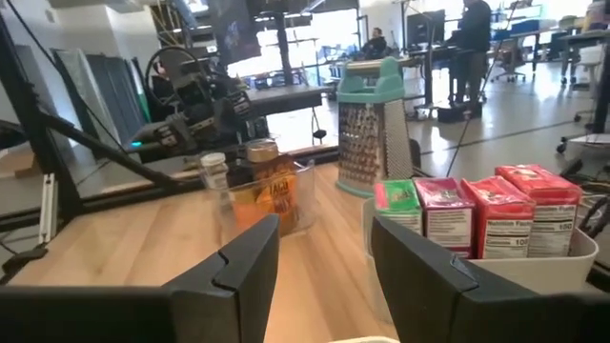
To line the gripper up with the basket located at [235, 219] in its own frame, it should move 11.5 cm left and 18.1 cm down.
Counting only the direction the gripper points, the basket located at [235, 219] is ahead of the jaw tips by 32.8 cm.
